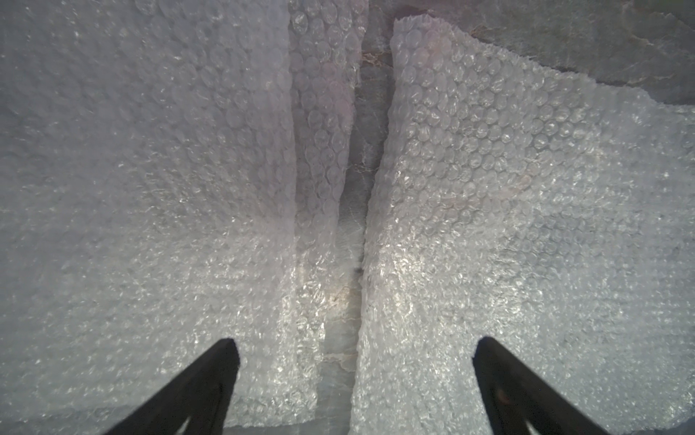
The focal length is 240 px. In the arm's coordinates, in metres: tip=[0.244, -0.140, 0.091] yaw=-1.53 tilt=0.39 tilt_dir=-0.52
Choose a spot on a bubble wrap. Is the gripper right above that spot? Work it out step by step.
Bubble wrap: at (532, 222)
Spot straight below the gripper: (326, 277)
Error right in the image ≈ 0.162 m
Error up in the image ≈ 0.030 m
Image right, in the arm's axes = (cos(yaw), sin(yaw)) = (cos(-1.53), sin(-1.53)) = (0.041, -0.999)
Image up, in the arm's axes = (-sin(yaw), cos(yaw)) = (0.999, 0.041)
Move = error right × image right + error up × image up = 0.162 × (0.041, -0.999) + 0.030 × (0.999, 0.041) = (0.037, -0.161) m
New position = tip + move = (0.244, -0.140) + (0.037, -0.161) = (0.281, -0.301) m
Length of the move = √(0.037² + (-0.161)²) = 0.165 m
Lined up (within 0.02 m)? 0.165 ≥ 0.02, so no
